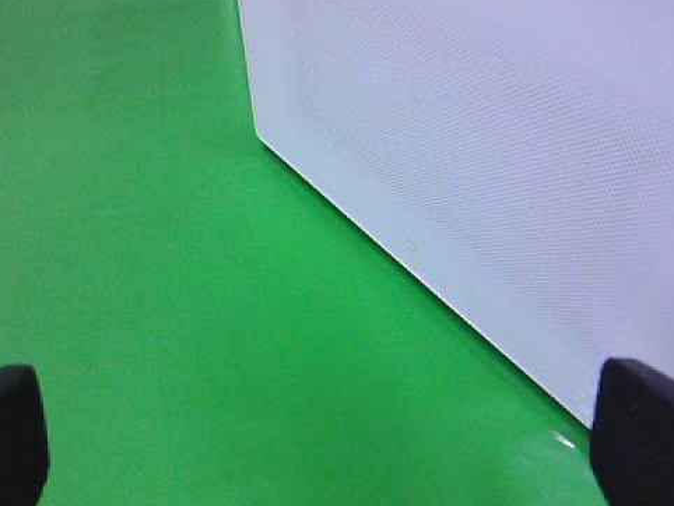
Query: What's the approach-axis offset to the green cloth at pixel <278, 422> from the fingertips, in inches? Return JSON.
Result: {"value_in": 9.0}
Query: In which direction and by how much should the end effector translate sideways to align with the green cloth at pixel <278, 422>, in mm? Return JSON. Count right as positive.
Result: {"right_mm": -21}
